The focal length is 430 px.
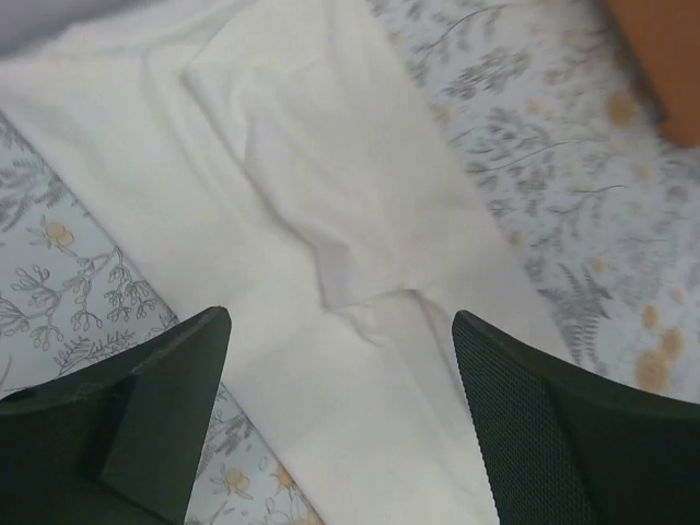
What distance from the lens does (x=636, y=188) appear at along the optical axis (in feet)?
1.49

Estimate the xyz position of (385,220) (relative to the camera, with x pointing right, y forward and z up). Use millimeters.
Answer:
(37, 364, 39)

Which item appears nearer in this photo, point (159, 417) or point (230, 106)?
point (159, 417)

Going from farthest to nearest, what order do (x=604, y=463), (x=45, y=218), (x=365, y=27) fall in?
(x=365, y=27)
(x=45, y=218)
(x=604, y=463)

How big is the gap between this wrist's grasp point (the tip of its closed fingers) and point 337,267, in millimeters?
198

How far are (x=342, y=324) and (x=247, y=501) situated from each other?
14.5cm

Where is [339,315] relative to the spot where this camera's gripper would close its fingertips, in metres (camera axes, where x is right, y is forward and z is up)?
(0.000, 0.193, -0.021)

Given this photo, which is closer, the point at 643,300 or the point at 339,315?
the point at 339,315

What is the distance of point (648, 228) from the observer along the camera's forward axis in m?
0.45

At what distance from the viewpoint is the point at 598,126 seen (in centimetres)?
44.9

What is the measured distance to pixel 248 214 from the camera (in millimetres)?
331

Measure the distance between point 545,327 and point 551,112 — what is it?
218mm

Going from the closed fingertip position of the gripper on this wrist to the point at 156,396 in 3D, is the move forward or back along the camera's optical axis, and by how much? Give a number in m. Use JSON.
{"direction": "back", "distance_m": 0.054}

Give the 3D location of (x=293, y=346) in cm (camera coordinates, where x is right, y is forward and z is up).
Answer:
(-3.7, 32.9, -6.1)

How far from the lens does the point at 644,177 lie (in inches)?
18.12

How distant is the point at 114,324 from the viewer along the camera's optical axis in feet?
0.97

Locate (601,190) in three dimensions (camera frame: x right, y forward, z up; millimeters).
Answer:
(268, 439, 78)

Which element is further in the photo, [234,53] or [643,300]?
[643,300]

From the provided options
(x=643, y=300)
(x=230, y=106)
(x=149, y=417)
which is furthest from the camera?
(x=643, y=300)

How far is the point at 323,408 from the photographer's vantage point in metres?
0.33

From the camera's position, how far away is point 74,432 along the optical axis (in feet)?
0.22

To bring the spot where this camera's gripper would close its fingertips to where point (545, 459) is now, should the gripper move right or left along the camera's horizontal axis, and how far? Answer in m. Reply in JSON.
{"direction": "right", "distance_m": 0.041}

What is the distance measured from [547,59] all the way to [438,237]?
237 mm

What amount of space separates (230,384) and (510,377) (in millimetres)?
252

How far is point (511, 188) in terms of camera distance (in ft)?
1.33

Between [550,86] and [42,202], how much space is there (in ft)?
1.53

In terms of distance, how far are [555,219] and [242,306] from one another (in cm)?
30.8
